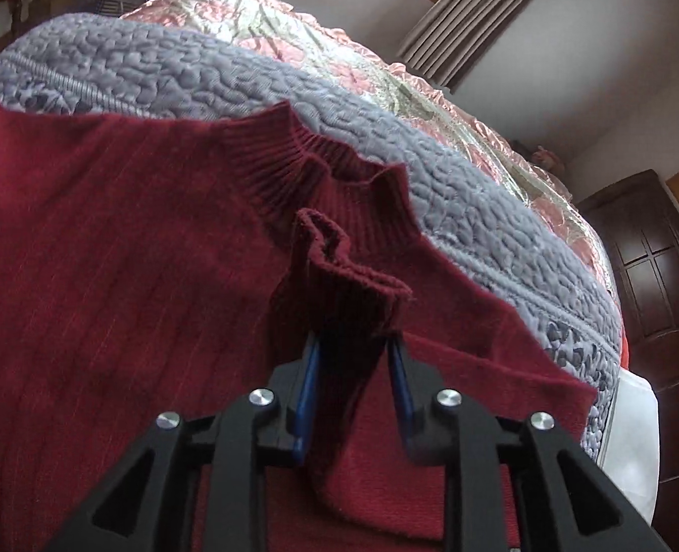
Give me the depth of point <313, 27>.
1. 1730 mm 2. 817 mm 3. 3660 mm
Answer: 2
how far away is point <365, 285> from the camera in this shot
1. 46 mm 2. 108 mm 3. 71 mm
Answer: 2
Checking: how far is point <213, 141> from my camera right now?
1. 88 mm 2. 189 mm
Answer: 2
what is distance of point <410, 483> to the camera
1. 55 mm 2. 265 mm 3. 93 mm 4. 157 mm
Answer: 4
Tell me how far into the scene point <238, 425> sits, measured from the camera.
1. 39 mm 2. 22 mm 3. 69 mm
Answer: 3
